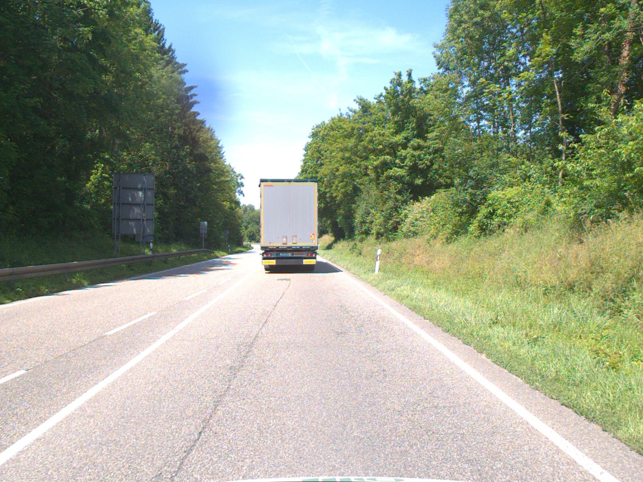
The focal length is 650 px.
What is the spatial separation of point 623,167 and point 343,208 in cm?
5999

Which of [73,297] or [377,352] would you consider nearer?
[377,352]

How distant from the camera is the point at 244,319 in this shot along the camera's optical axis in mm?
12478

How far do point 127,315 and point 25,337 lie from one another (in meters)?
2.85

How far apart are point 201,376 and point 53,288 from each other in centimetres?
1471

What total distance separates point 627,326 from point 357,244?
52727 millimetres

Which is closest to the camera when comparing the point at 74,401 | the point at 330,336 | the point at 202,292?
the point at 74,401

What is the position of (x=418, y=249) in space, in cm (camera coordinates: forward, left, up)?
(3435, -512, -44)

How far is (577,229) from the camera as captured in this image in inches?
689

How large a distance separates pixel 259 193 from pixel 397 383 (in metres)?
21.2

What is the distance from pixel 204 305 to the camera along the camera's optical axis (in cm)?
1484

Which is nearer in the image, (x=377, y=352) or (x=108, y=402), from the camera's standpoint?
(x=108, y=402)

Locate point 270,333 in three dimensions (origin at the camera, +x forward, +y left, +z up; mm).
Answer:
(10578, 836, -1442)

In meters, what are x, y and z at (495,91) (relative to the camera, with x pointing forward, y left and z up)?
(29.65, -7.94, 6.51)

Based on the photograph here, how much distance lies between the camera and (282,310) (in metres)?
14.0

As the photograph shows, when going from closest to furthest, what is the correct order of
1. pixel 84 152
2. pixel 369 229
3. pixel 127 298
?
1. pixel 127 298
2. pixel 84 152
3. pixel 369 229

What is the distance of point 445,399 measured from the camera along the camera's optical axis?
6.35m

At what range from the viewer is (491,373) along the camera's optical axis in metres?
7.56

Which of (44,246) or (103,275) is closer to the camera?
(103,275)

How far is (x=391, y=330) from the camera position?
11217 mm

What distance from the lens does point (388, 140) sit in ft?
159

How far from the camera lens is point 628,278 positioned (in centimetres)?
1106

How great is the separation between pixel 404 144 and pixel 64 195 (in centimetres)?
2697
